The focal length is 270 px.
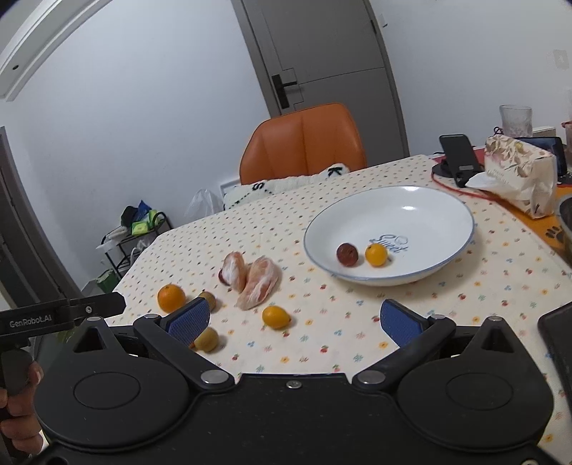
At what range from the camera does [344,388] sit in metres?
0.053

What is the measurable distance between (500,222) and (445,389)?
13.25 inches

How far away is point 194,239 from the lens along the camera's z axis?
542 mm

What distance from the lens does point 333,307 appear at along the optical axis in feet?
0.875

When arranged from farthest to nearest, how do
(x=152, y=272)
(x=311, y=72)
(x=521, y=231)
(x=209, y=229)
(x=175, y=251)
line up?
1. (x=311, y=72)
2. (x=209, y=229)
3. (x=175, y=251)
4. (x=152, y=272)
5. (x=521, y=231)

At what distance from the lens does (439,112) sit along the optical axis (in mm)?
1138

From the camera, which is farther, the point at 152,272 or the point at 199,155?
the point at 199,155

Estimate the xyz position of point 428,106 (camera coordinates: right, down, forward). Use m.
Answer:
(0.751, -0.726, 1.228)

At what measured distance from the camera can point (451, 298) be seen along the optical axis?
0.220 meters

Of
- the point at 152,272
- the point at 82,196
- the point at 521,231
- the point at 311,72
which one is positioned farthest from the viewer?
the point at 82,196

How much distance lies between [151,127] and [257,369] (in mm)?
1928

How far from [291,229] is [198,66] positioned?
1.627 m

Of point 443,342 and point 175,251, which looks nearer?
point 443,342

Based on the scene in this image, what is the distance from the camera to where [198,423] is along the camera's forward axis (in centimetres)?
4.1

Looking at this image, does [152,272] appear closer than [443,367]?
No

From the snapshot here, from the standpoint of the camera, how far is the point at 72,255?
206.4cm

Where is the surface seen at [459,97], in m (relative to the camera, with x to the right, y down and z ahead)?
(0.743, -0.624, 0.909)

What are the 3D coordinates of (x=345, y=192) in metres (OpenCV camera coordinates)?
(0.100, -0.084, 0.511)

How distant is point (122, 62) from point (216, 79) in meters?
0.796

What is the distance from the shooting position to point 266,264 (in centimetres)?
33.6

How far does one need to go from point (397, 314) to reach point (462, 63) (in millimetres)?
1199

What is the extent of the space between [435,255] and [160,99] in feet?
6.332

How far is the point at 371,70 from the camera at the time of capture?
1.487 metres
